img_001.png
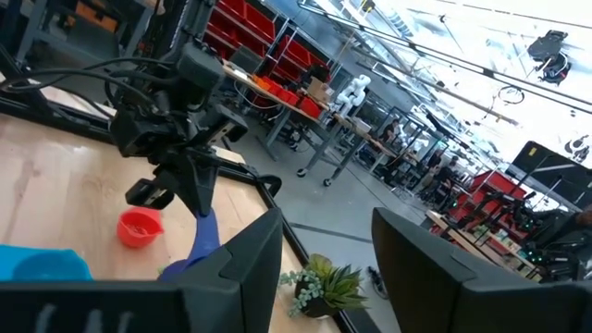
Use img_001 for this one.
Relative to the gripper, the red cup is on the left.
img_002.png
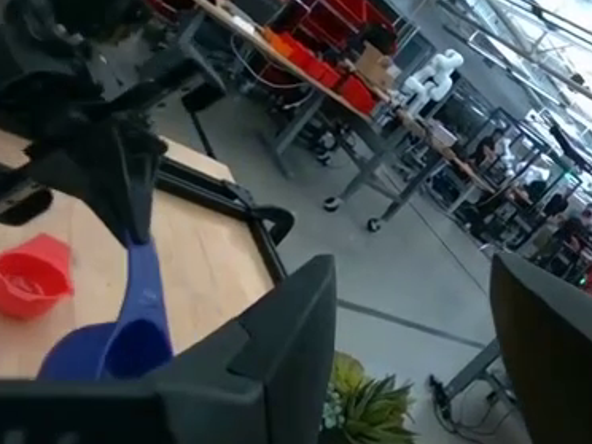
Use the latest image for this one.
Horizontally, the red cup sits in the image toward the left.
